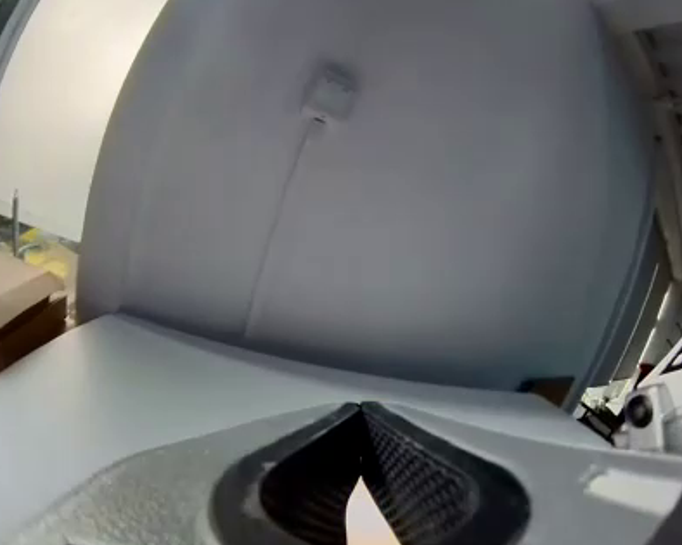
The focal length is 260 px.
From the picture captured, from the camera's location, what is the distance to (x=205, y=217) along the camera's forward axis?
1.502 feet

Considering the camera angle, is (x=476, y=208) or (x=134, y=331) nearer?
(x=134, y=331)

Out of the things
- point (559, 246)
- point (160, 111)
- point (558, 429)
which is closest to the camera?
point (160, 111)

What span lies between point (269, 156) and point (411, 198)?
31.1cm

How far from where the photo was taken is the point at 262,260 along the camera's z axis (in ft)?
1.661

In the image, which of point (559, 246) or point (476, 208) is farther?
point (559, 246)

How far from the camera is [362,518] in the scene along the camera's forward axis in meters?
0.215

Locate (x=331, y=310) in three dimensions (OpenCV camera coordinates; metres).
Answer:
(-0.021, 0.083, 0.567)

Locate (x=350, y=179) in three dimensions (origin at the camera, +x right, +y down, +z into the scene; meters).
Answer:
(0.018, -0.191, 0.515)

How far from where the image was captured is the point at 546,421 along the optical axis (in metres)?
0.503

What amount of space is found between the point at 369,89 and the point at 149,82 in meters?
0.423

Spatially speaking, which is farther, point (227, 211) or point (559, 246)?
point (559, 246)

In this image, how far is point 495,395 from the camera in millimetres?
604

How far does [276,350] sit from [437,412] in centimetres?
36.3

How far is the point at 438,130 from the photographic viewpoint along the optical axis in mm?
534

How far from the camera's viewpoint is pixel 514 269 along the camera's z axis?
0.707 meters

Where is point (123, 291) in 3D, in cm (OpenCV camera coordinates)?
(-42.4, 3.5, 43.3)

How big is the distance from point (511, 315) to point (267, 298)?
29.67 inches

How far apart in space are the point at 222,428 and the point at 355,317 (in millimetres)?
362

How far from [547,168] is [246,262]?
902mm

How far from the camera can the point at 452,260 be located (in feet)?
2.060

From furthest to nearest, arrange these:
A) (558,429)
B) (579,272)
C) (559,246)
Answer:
(579,272) → (559,246) → (558,429)

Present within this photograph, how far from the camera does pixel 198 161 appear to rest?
0.429 meters
